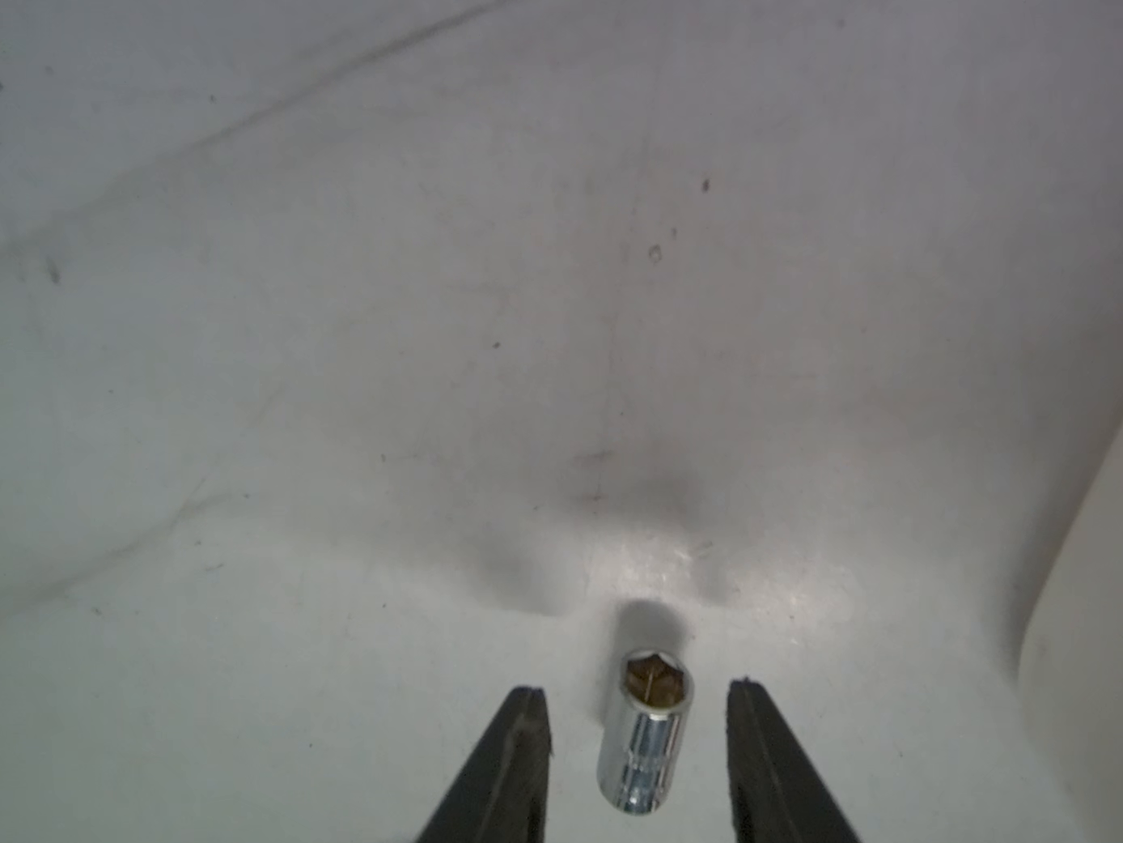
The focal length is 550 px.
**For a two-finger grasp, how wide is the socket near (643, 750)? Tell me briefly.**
That'd be about 1.6cm.

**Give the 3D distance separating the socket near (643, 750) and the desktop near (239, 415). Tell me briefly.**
I'd say 9.5cm.

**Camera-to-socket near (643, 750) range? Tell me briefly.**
It's roughly 10.6cm from the lens.

